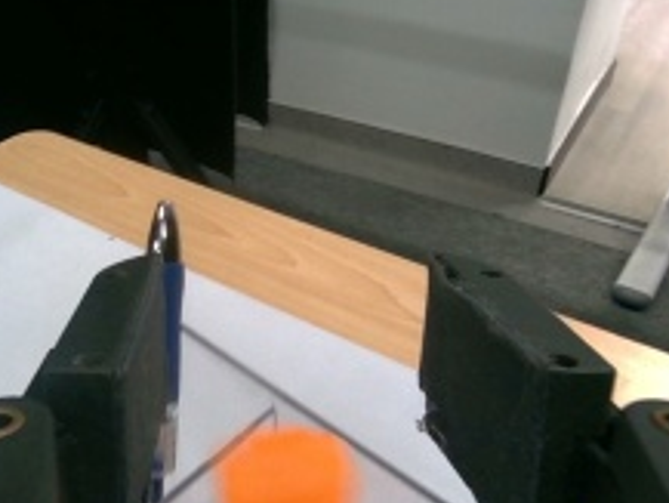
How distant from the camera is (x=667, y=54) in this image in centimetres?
238.8

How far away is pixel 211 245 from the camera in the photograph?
41.2cm

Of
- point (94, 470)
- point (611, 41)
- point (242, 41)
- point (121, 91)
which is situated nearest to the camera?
point (94, 470)

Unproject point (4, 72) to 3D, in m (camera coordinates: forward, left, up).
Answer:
(1.054, 0.549, 0.300)

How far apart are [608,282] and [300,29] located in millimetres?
947

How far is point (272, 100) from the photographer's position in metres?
1.895

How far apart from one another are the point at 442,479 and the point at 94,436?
0.727 feet

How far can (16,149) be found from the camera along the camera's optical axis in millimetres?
501

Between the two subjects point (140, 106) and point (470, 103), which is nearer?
point (140, 106)

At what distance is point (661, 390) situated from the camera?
1.099 feet

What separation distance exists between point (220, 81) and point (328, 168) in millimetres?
506

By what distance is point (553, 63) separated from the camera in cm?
148.3

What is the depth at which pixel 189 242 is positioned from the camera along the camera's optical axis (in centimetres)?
41.3

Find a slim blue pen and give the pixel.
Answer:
[174,331]

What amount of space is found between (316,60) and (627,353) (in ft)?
4.998

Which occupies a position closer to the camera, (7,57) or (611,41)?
(7,57)

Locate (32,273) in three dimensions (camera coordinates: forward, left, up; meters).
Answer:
(0.351, 0.167, -0.012)

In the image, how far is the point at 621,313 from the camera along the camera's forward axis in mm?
1332
